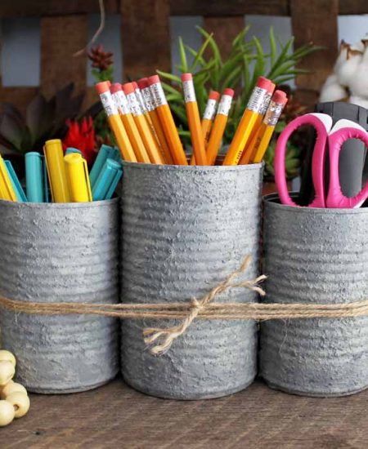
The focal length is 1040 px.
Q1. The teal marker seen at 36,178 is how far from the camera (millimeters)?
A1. 570 mm.

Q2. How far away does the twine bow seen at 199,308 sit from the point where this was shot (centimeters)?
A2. 54.0 cm.

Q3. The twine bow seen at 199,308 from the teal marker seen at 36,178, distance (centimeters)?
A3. 11.7 cm.

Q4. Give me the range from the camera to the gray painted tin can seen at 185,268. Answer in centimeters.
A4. 54.5 cm.

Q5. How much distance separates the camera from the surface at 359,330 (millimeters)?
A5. 560 mm.

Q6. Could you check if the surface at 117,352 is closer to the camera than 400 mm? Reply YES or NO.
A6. NO.

